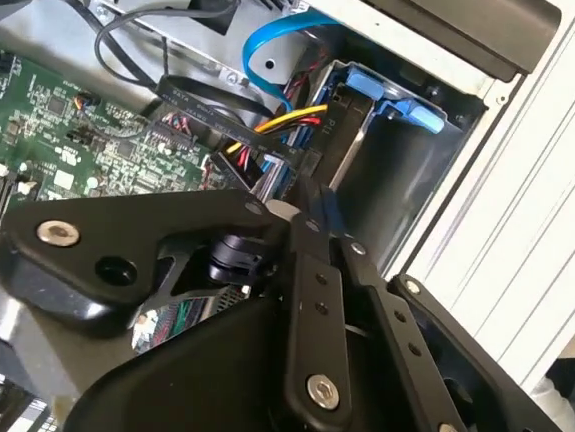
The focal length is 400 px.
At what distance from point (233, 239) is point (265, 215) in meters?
0.016

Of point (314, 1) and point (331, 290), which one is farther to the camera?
point (314, 1)

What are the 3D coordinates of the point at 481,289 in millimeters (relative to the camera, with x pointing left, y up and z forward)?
(-192, -73, 386)

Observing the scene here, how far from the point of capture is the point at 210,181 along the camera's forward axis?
1.056 feet

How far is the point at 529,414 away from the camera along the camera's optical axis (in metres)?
0.081

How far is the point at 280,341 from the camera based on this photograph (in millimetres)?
74

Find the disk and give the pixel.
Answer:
[383,125]

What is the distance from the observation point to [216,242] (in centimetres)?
10.3

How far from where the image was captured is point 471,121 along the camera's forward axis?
0.175m

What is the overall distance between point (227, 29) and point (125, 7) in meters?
0.056

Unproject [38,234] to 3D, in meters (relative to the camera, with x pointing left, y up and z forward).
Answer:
(0.043, -0.003, 0.069)

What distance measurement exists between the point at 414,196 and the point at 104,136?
242 millimetres

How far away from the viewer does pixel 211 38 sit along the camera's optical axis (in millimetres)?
219

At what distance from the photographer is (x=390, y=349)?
80mm

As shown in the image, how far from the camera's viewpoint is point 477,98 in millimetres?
166

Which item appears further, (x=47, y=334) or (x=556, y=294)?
(x=556, y=294)

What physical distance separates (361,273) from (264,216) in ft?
0.105

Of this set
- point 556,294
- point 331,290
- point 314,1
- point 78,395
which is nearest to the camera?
point 78,395
